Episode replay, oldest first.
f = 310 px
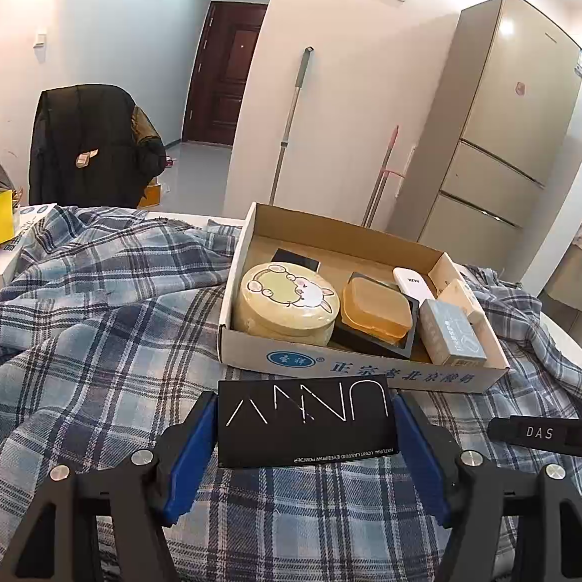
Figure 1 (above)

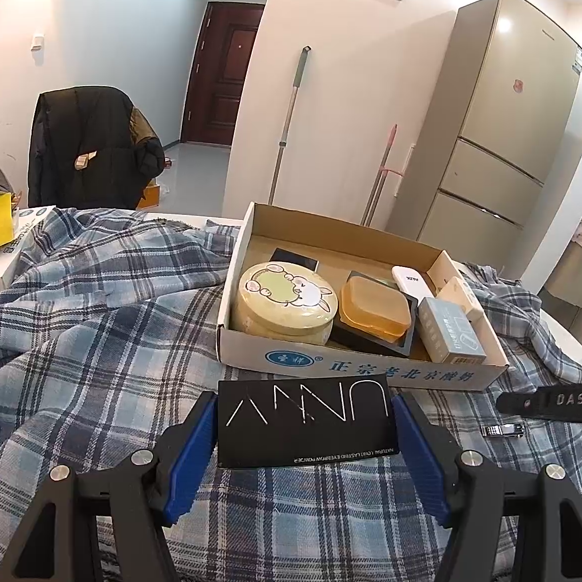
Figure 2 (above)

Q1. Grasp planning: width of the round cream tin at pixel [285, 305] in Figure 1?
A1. 6.7 cm

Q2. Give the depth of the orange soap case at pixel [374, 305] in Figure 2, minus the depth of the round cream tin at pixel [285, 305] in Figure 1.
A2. 4.1 cm

